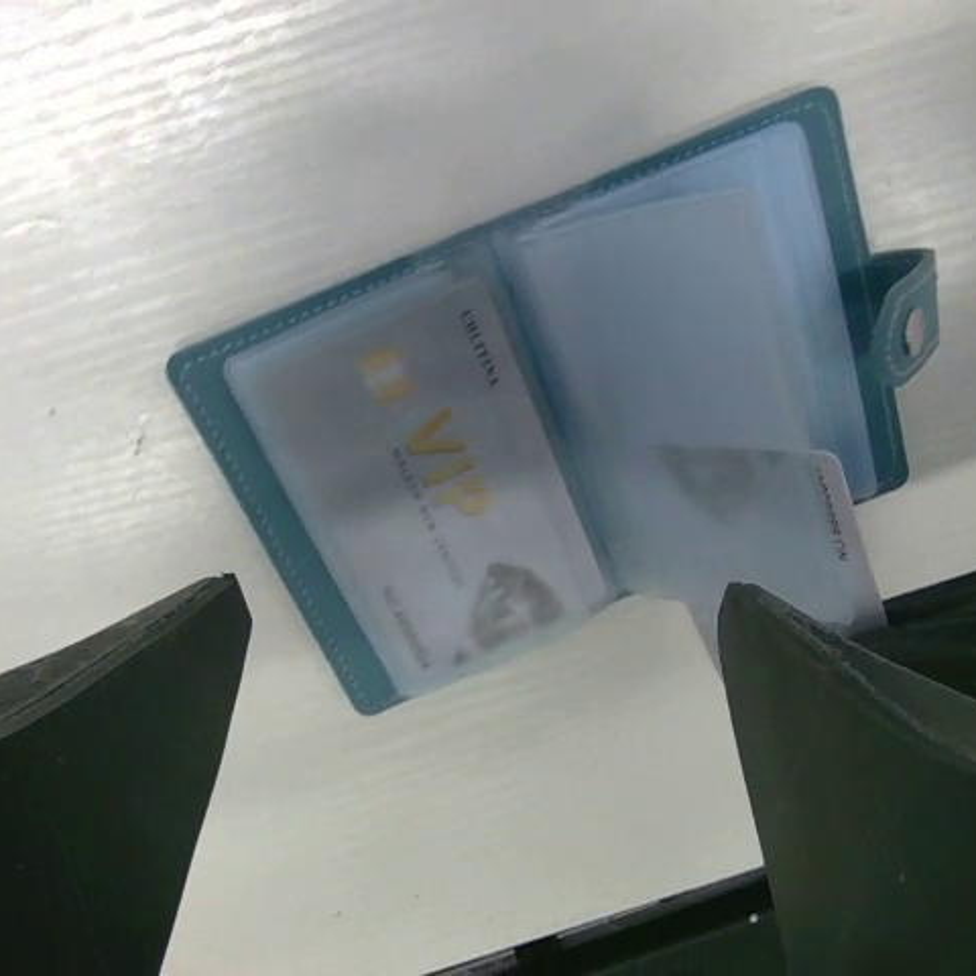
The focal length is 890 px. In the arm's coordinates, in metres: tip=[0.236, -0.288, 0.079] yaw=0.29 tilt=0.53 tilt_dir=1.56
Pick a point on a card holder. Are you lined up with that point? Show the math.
Card holder: at (562, 421)
Where the gripper would land: (451, 474)
Error right in the image ≈ 0.026 m
Error up in the image ≈ 0.011 m
Image right, in the arm's axes = (cos(yaw), sin(yaw)) = (cos(0.29), sin(0.29)) = (0.958, 0.286)
Image up, in the arm's axes = (-sin(yaw), cos(yaw)) = (-0.286, 0.958)
Move = error right × image right + error up × image up = 0.026 × (0.958, 0.286) + 0.011 × (-0.286, 0.958) = (0.022, 0.018) m
Goal = tip + move = (0.236, -0.288) + (0.022, 0.018) = (0.258, -0.270) m
Distance to move = √(0.022² + 0.018²) = 0.028 m
Lined up (within 0.02 m)? 0.028 ≥ 0.02, so no
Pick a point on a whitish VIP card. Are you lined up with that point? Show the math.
Whitish VIP card: at (383, 397)
Where the gripper would land: (451, 474)
Error right in the image ≈ -0.015 m
Error up in the image ≈ 0.019 m
Image right, in the arm's axes = (cos(yaw), sin(yaw)) = (cos(0.29), sin(0.29)) = (0.958, 0.286)
Image up, in the arm's axes = (-sin(yaw), cos(yaw)) = (-0.286, 0.958)
Move = error right × image right + error up × image up = -0.015 × (0.958, 0.286) + 0.019 × (-0.286, 0.958) = (-0.020, 0.014) m
Goal = tip + move = (0.236, -0.288) + (-0.020, 0.014) = (0.216, -0.274) m
Distance to move = √((-0.020)² + 0.014²) = 0.024 m
Lined up (within 0.02 m)? 0.024 ≥ 0.02, so no
